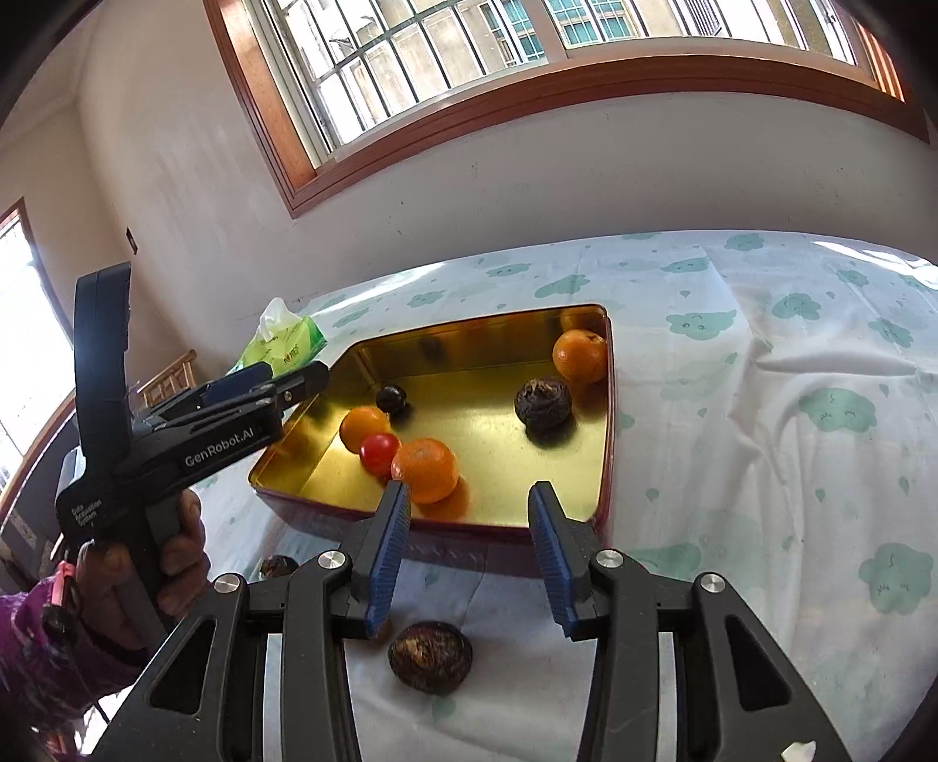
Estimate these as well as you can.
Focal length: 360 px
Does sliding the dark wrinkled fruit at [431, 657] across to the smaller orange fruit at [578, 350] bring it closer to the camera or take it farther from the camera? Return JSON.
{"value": "farther"}
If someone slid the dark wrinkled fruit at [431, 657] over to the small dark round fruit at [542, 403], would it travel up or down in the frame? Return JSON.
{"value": "up"}
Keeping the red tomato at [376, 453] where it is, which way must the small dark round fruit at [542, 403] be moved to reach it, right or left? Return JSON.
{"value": "left"}
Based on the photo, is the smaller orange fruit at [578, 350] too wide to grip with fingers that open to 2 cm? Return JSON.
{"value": true}
